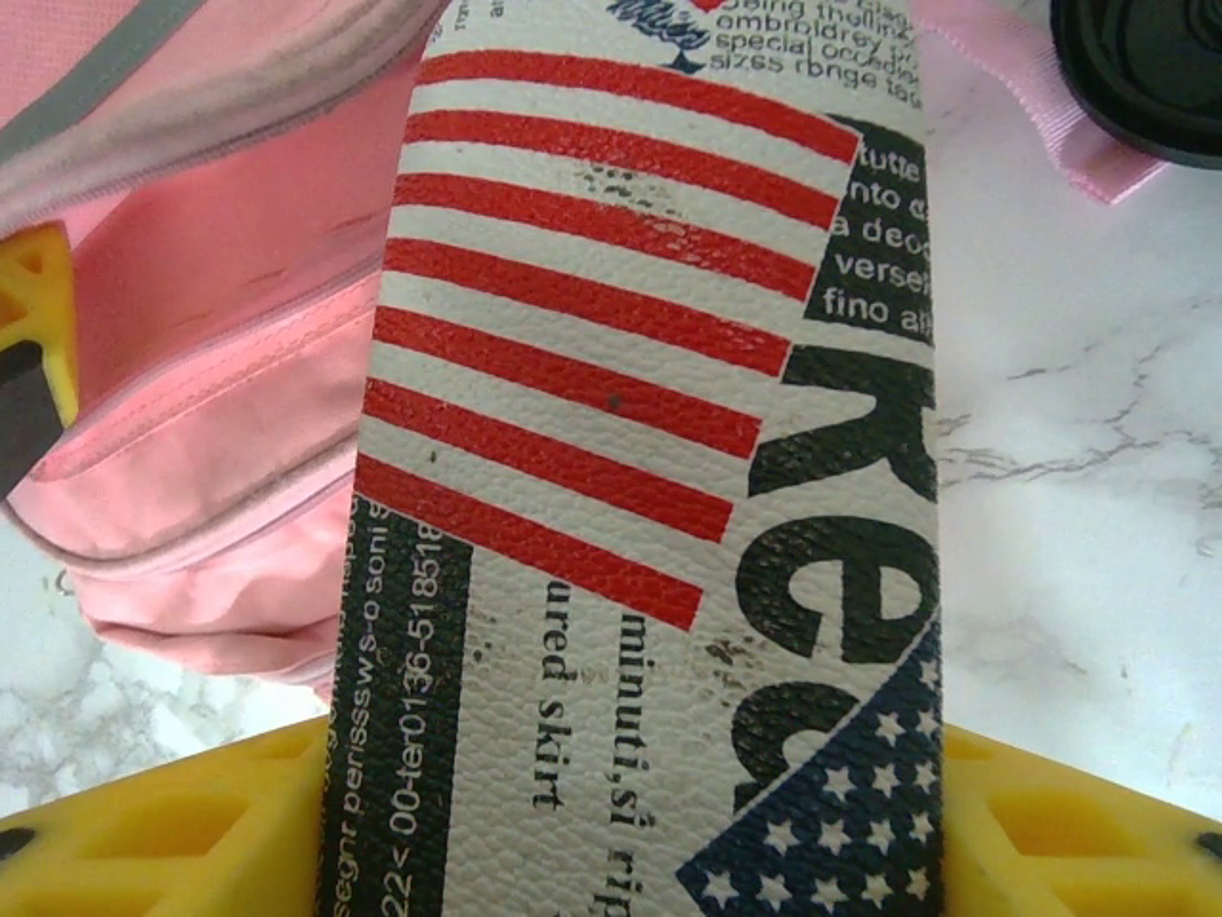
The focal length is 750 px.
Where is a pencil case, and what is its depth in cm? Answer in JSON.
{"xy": [631, 440], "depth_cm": 6.8}
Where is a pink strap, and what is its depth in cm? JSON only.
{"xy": [1051, 92], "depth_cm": 19.3}
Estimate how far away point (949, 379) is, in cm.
20.4
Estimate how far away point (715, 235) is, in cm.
7.1
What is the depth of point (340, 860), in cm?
6.7
